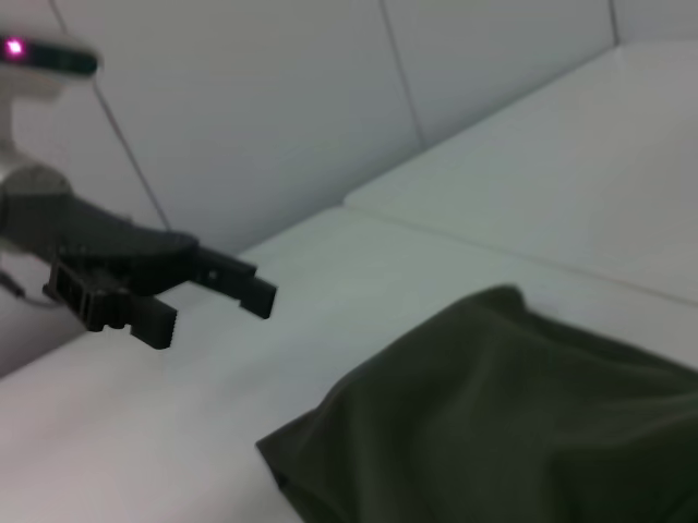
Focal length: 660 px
Of the spot at (81, 473) and the shirt at pixel (513, 414), the one sitting further away is the spot at (81, 473).
The depth of the spot at (268, 147) is 87.4 cm.
The distance from the camera to the spot at (647, 99) comes out to 82.6 cm.
The distance from the camera to the spot at (653, 77) is 88.5 cm.
